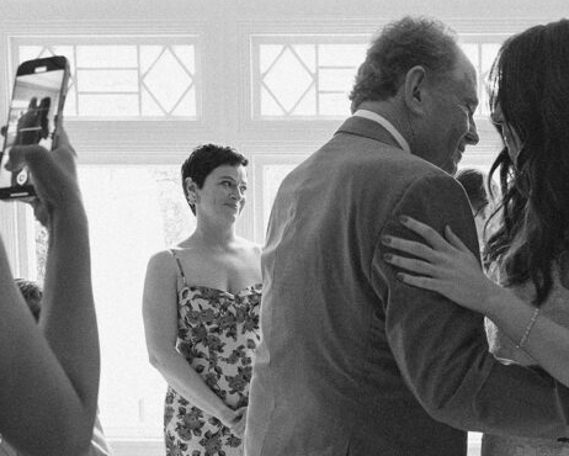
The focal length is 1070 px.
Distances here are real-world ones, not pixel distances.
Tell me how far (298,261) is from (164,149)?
116 inches

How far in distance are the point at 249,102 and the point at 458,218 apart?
2.96m

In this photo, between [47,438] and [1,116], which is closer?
[47,438]

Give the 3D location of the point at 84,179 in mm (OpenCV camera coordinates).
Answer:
(-858, -204, 4808)

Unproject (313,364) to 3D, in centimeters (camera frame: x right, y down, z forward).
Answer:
(5, 22, 170)

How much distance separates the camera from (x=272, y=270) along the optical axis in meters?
1.81

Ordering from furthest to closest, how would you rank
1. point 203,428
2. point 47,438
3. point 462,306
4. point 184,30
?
point 184,30 > point 203,428 > point 462,306 > point 47,438

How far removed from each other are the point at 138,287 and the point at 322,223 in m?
3.17

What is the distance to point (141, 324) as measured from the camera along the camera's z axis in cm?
480

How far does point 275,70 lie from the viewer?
15.0 feet

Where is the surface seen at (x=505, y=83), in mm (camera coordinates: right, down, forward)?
(374, -245, 1807)

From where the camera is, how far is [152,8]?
4555 mm

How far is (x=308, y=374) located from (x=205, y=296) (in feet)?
6.24

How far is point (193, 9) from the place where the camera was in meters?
4.52

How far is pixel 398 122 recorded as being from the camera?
1.80 metres

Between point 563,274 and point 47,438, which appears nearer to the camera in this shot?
point 47,438

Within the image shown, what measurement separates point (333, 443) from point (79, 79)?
3.38 m

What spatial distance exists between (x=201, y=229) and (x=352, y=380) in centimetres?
209

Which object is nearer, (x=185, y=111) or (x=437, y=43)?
(x=437, y=43)

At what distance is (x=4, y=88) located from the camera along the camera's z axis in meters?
4.69

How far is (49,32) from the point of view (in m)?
4.68

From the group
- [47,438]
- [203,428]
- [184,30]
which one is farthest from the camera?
[184,30]

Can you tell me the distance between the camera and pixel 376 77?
1814mm
